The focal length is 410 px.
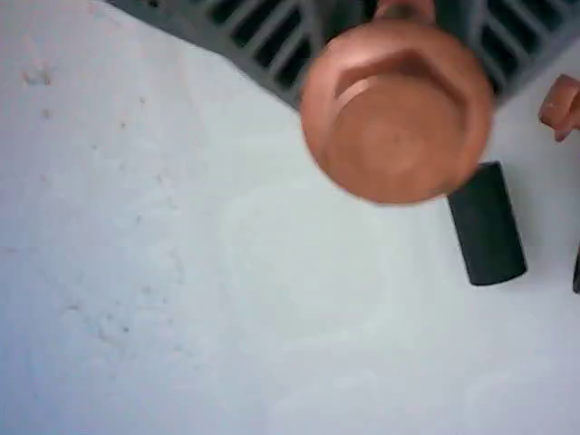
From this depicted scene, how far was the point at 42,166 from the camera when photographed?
0.243 meters

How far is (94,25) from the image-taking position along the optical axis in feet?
0.837

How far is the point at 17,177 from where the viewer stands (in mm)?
240

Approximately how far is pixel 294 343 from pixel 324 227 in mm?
76

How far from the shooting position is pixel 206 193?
0.843ft

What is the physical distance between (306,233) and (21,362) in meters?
0.181

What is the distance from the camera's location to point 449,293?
27.6 centimetres

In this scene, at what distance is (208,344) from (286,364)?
5.0 centimetres

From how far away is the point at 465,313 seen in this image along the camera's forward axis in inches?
10.88

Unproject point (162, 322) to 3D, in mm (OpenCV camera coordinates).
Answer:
(-70, 65, 245)

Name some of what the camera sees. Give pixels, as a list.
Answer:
- black sleeve [487, 224]

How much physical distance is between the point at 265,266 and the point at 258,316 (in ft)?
0.101

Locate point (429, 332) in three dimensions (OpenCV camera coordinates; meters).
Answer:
(0.098, 0.079, 0.272)

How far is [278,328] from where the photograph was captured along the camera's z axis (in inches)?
10.12

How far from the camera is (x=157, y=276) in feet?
0.810
